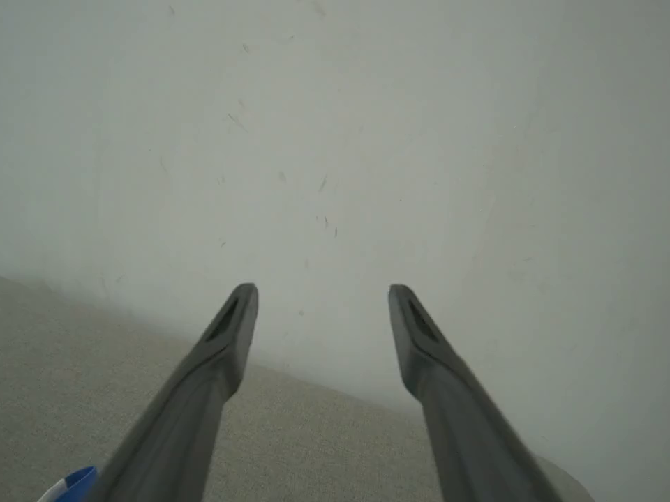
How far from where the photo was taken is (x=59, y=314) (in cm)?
47.7

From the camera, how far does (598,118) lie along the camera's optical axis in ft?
1.395

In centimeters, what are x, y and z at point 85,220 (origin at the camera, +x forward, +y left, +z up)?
(60.9, 45.8, 5.6)

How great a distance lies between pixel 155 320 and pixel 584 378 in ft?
2.389

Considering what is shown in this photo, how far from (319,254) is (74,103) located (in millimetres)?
473

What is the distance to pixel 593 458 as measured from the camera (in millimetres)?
546

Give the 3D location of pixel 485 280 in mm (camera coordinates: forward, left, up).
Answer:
(500, -216, -43)

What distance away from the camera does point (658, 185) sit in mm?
430

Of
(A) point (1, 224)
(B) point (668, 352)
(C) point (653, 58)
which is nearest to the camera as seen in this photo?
(C) point (653, 58)

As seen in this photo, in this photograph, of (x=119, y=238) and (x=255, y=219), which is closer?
(x=255, y=219)

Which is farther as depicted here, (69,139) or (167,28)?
(69,139)

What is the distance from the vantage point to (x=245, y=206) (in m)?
0.532

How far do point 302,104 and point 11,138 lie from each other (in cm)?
55.1

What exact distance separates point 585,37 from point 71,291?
94.4 cm

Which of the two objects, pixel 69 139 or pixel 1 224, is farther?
pixel 1 224

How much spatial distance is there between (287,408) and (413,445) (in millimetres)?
160

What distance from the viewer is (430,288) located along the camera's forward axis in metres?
0.518

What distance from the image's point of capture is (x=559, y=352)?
0.510 metres

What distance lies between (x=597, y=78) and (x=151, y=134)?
2.035ft

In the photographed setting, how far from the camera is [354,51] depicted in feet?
1.479

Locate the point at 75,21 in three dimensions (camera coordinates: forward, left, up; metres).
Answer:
(0.496, 0.400, 0.355)

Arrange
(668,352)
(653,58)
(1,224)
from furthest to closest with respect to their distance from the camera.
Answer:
(1,224) → (668,352) → (653,58)

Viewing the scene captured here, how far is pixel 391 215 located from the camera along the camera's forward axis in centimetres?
49.6
